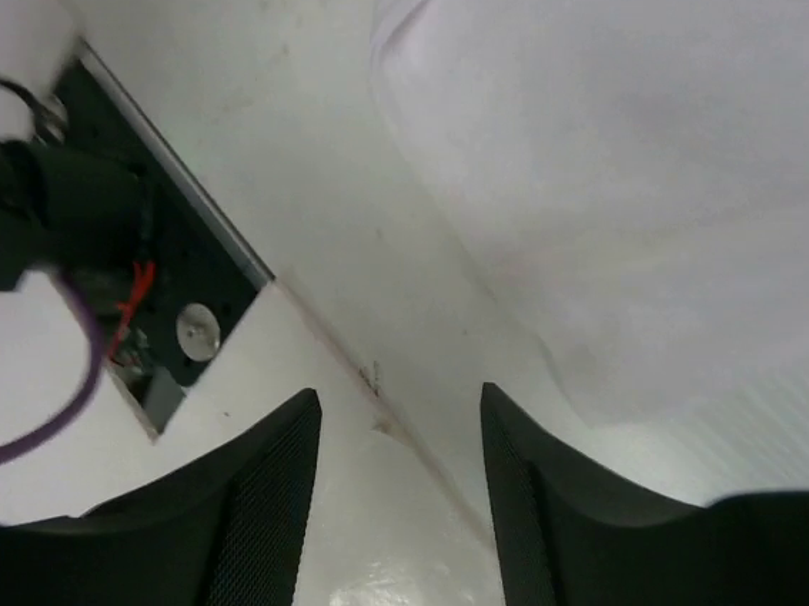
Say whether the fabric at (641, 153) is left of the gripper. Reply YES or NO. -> NO
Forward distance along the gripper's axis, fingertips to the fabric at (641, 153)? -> roughly 9.3 centimeters
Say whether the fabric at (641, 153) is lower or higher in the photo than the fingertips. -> higher
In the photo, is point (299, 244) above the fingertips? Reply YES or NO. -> YES
